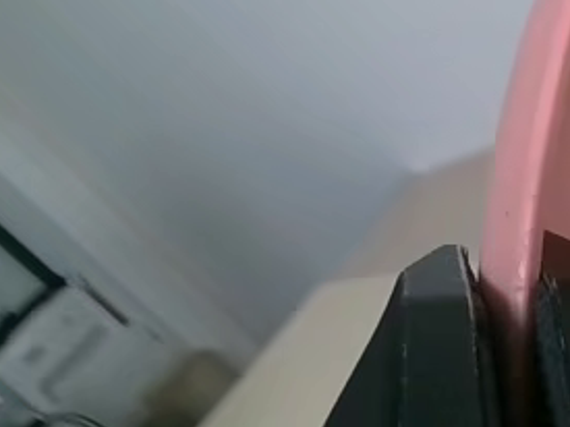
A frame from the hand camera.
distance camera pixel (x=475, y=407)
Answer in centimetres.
About 6.5 cm from the camera.
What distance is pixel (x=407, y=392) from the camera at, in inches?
About 2.6 in from the camera.
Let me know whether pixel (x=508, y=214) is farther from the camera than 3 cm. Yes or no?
Yes.
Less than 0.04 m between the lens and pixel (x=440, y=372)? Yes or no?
No.
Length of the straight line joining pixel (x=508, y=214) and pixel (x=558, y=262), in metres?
Around 0.007 m, point to point.
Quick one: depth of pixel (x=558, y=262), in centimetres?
It's 7.8 cm away.
